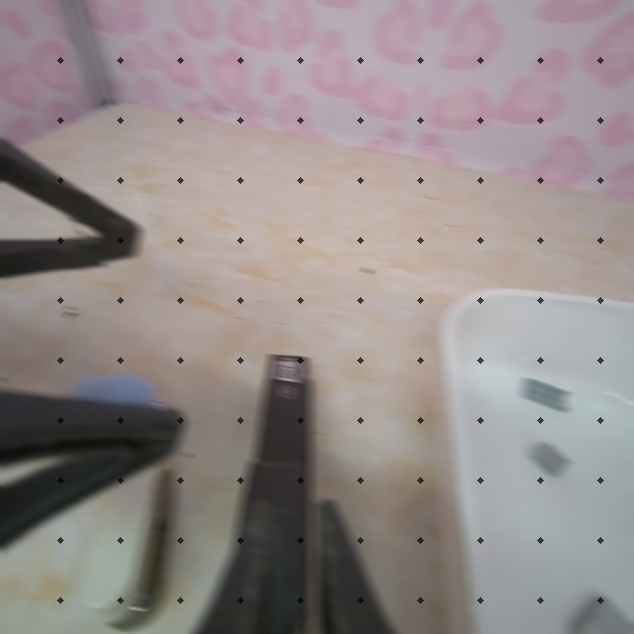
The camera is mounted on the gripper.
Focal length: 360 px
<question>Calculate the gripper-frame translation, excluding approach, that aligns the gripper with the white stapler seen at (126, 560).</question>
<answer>70 mm to the left, 71 mm down</answer>
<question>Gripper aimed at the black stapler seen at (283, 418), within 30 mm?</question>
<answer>No</answer>
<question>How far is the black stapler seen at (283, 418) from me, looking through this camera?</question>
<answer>Around 187 mm</answer>
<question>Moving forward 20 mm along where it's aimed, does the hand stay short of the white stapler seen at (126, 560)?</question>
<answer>Yes</answer>
